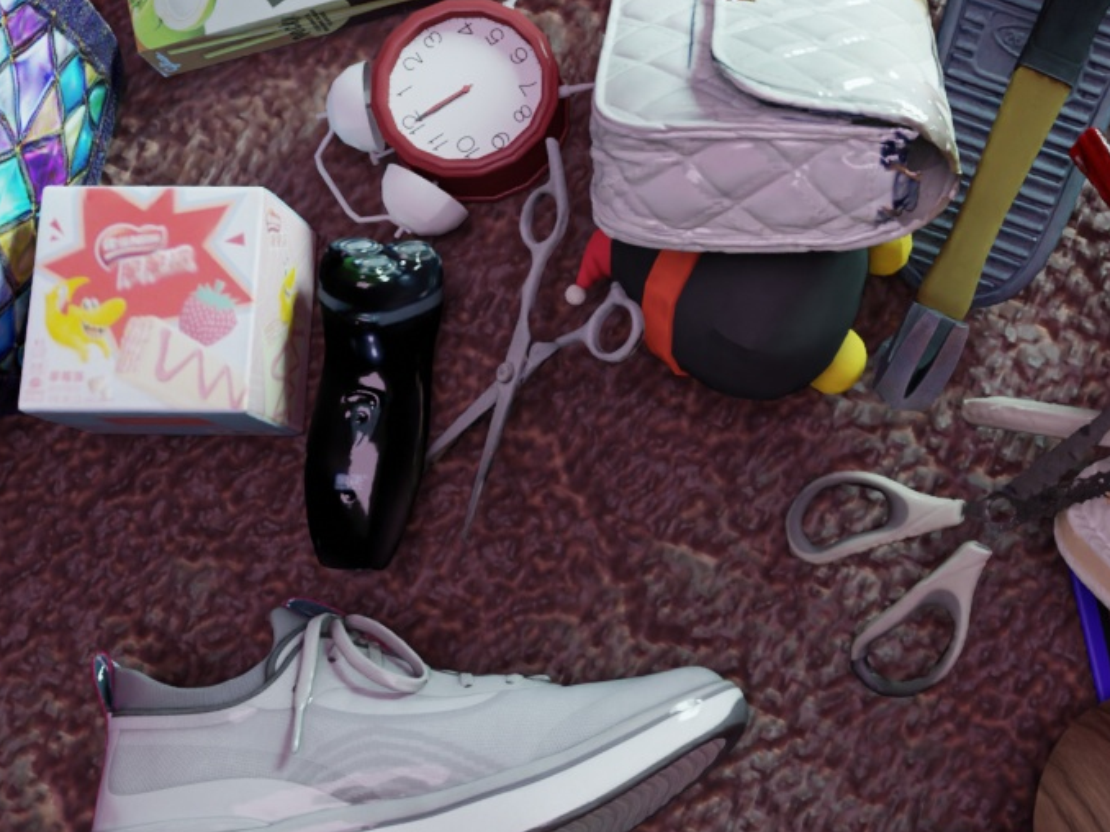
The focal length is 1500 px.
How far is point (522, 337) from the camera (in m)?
0.623
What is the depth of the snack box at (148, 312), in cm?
63.1
